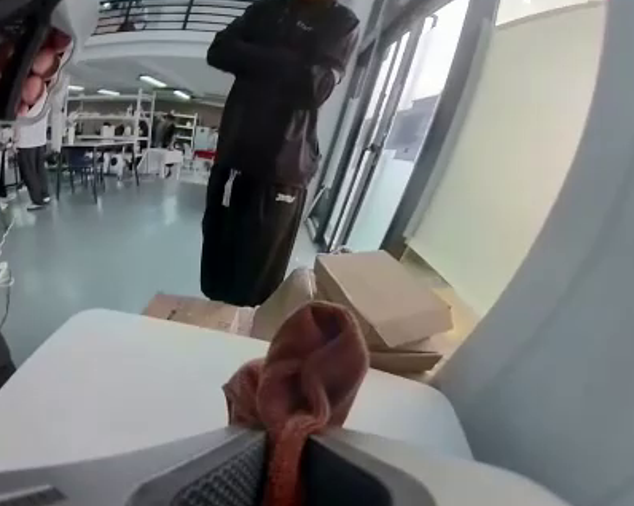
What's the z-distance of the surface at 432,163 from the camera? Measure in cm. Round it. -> 113cm.
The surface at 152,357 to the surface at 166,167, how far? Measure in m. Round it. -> 5.39m.
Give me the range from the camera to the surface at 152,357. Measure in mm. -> 224mm.
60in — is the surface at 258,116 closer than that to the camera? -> Yep.
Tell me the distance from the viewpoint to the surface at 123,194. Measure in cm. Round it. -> 285cm.
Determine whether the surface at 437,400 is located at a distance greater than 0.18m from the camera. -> Yep.
